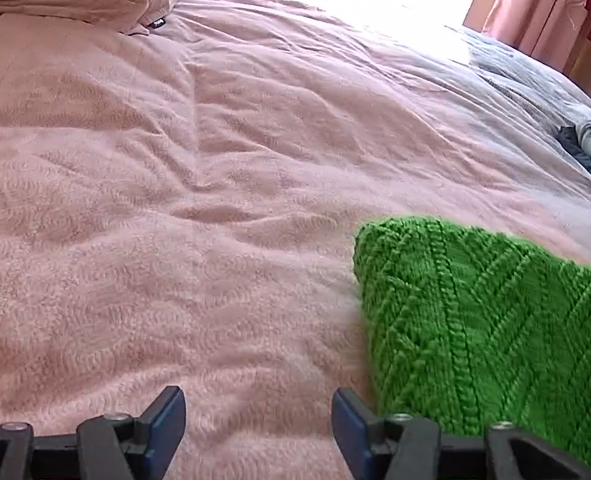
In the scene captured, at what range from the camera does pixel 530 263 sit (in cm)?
22.5

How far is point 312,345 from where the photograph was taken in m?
0.238

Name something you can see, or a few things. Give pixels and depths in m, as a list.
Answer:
- bright green knitted sweater (491, 324): 0.203 m
- pink bedspread (86, 200): 0.268 m

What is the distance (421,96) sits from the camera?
2.187 ft

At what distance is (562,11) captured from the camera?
5.690ft

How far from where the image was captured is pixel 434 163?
1.665ft

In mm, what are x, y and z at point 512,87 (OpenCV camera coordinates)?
(488, -349, 921)

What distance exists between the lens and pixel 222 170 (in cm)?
37.1

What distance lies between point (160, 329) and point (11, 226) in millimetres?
104

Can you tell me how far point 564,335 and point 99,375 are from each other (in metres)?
0.229

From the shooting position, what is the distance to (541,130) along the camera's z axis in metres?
0.784

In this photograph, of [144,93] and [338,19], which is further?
[338,19]

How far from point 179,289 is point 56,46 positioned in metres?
0.388

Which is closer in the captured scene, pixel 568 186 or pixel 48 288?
pixel 48 288

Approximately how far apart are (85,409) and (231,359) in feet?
0.251

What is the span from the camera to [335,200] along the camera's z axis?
35.8 centimetres

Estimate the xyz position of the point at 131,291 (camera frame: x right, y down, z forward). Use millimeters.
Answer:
(-86, 26, 232)

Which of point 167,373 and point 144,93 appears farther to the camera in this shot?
point 144,93
